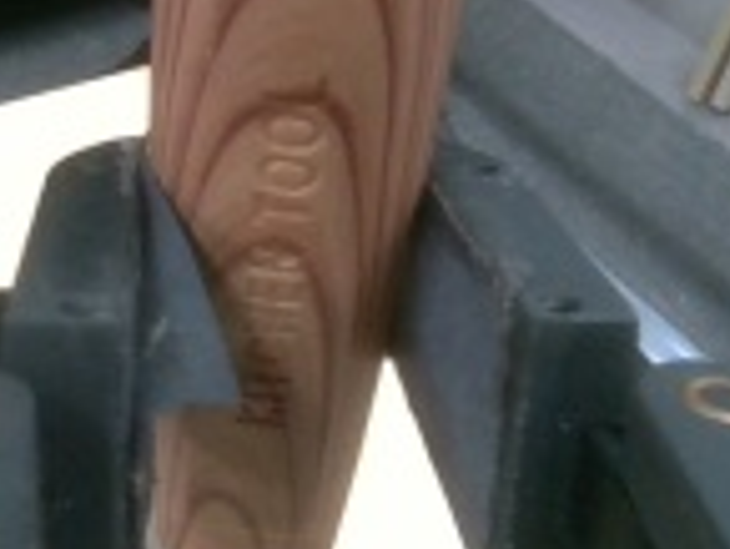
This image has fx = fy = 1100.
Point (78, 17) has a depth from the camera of fifty-nine inches.
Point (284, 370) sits four inches from the camera.
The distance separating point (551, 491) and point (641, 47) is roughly seventy-four inches.
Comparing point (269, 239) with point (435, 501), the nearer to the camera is point (269, 239).
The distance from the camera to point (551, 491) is three inches.
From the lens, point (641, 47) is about seventy-three inches away.
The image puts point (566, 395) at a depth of three inches.
